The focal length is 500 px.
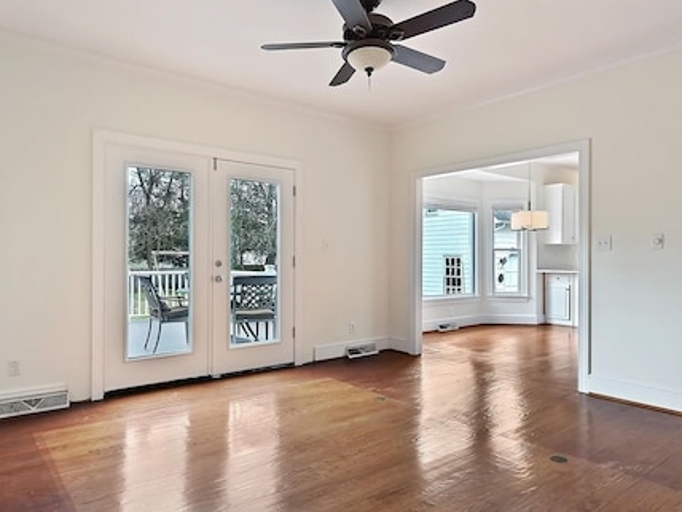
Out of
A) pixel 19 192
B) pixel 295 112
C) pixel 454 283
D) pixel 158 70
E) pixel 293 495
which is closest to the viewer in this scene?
pixel 293 495

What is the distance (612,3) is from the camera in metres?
3.28

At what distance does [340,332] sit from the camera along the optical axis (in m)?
5.75

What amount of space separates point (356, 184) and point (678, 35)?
323 centimetres

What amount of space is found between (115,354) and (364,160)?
11.5ft

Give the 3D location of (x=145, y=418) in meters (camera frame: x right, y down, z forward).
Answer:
(-1.43, 1.19, 3.52)

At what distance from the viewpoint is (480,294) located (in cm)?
882

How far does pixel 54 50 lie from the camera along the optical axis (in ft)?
12.6

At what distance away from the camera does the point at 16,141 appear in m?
3.67

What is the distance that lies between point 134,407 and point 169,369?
2.15 ft

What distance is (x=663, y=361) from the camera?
3.86 meters

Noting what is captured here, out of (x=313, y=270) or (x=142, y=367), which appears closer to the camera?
(x=142, y=367)

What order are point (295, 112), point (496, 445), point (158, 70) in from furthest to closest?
point (295, 112), point (158, 70), point (496, 445)

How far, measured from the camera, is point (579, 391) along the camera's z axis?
4.27 m

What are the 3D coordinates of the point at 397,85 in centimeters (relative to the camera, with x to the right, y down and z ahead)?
(52, -158, 476)

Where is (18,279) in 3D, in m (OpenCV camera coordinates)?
(-2.41, 0.18, 3.64)

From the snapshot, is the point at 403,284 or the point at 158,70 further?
the point at 403,284

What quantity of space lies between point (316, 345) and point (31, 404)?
110 inches

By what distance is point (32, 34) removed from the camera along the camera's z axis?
12.0ft

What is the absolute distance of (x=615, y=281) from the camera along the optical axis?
13.5ft

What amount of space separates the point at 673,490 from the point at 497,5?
2.96 meters

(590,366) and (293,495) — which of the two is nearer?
(293,495)

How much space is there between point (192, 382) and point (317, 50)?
3.07 meters
